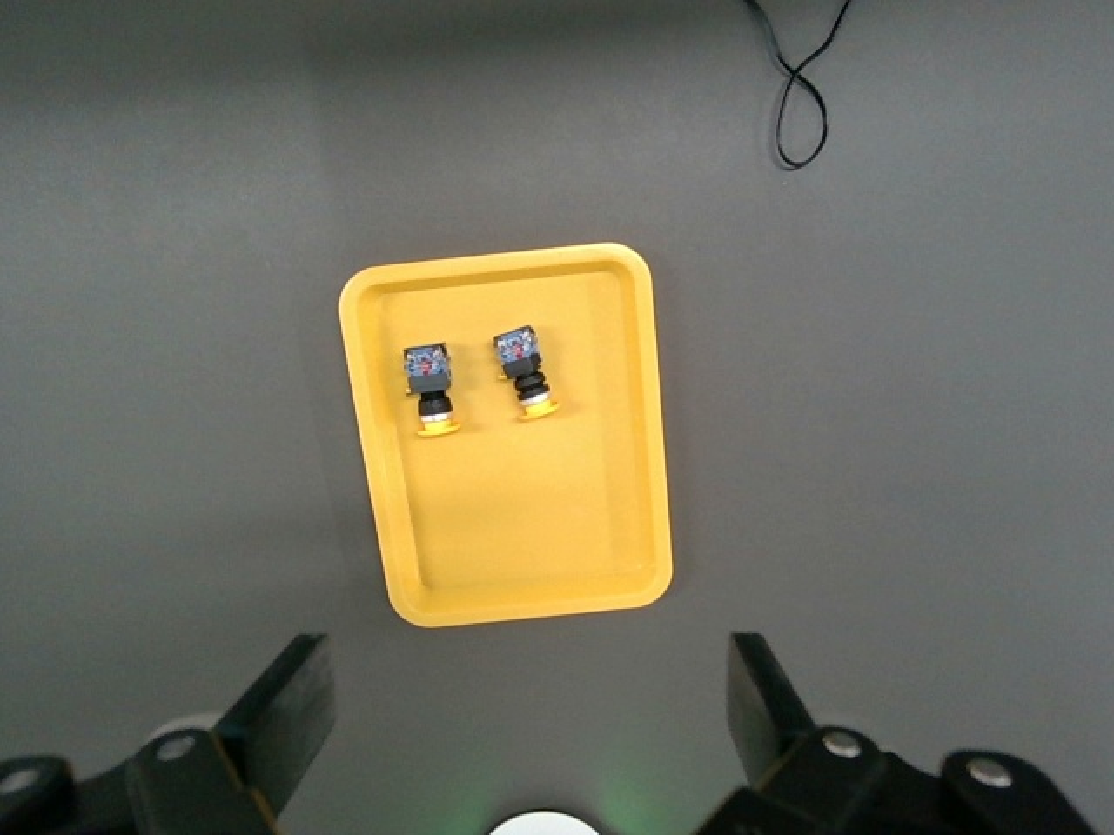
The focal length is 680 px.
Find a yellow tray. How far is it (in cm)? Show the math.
Location: (509, 517)
Opposite edges: (491, 256), (527, 616)
Size in the image = √((527 - 491)² + (616 - 256)²) = 362 px
True size ≈ 33.6 cm
Depth = focal length × true size / size in the image = 680 × 33.6 / 362 = 63.1 cm
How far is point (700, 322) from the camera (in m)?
0.603
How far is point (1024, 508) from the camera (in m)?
0.643
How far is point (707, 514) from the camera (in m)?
0.643
